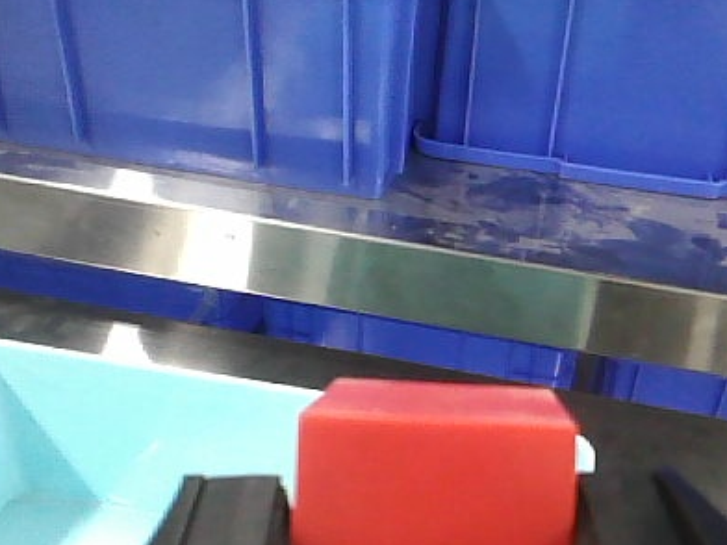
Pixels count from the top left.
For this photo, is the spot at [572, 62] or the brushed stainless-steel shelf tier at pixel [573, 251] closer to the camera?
brushed stainless-steel shelf tier at pixel [573, 251]
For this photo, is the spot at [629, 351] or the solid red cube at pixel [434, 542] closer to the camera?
solid red cube at pixel [434, 542]
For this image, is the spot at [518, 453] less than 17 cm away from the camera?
Yep.
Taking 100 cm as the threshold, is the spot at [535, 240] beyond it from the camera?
Nope.
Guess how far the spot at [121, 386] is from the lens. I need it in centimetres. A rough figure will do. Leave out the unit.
47
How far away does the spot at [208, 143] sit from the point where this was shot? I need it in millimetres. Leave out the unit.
656
